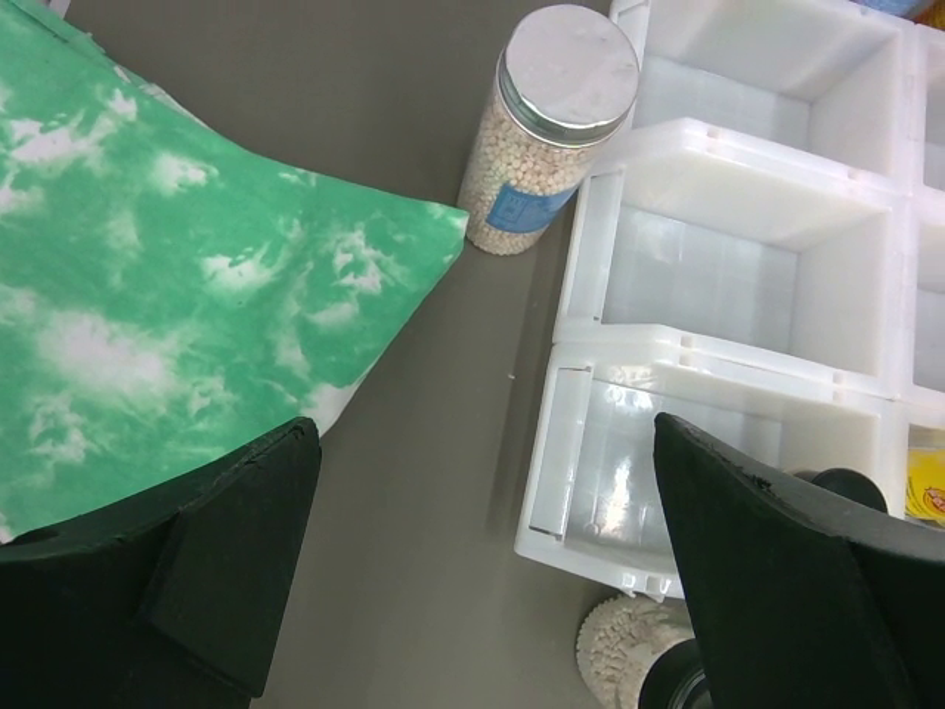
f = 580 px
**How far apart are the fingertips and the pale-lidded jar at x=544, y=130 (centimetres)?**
Something like 13.7 cm.

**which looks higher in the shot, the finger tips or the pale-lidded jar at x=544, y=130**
In the shot, the pale-lidded jar at x=544, y=130 appears higher than the finger tips.

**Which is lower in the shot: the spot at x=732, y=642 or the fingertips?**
The spot at x=732, y=642 is lower in the shot.

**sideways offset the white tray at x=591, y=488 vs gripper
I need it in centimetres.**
6.6 cm right, roughly.

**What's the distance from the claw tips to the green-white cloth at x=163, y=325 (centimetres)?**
approx 23.1 cm

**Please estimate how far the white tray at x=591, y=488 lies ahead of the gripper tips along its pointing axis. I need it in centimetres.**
Around 8.4 cm to go.

